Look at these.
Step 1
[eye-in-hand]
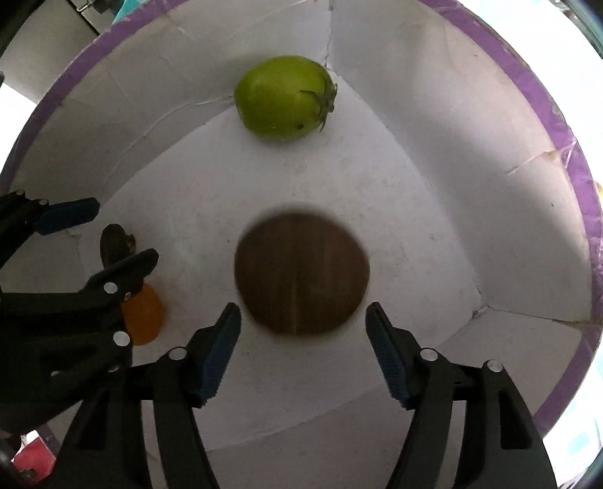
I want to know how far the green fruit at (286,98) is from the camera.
0.109 metres
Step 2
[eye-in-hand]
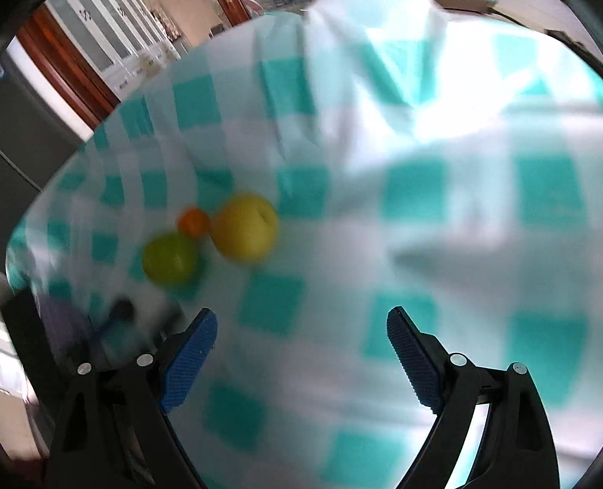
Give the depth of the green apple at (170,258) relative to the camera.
0.208 metres
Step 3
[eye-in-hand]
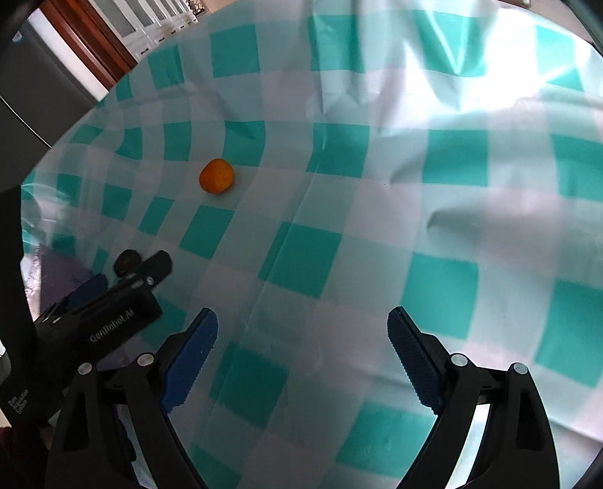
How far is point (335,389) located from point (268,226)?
0.144 metres
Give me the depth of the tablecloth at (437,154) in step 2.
0.161 metres
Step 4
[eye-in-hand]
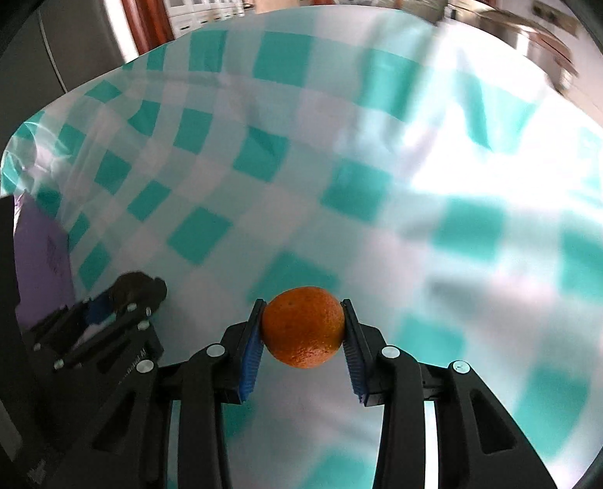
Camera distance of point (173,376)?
0.064 metres
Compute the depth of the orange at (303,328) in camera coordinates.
0.095 metres
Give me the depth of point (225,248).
0.208 metres
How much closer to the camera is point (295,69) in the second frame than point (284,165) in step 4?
0.080 metres
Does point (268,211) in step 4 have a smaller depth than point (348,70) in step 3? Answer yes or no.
no
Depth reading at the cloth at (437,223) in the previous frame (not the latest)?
0.162 metres
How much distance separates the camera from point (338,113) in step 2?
0.181 metres
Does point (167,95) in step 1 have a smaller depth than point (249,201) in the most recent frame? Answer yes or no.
yes
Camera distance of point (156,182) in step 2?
0.291 metres
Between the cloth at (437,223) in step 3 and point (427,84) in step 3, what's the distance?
0.117 metres
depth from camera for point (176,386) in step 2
0.066 metres
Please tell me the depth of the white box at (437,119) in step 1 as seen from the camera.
0.111 metres
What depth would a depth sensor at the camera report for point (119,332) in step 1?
0.068 metres
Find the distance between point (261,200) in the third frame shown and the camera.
0.227 metres
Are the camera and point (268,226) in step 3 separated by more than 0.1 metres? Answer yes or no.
yes
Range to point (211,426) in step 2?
0.160 metres
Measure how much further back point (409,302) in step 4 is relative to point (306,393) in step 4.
0.027 metres
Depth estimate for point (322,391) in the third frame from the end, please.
0.155 metres
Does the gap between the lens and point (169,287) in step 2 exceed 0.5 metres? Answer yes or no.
no
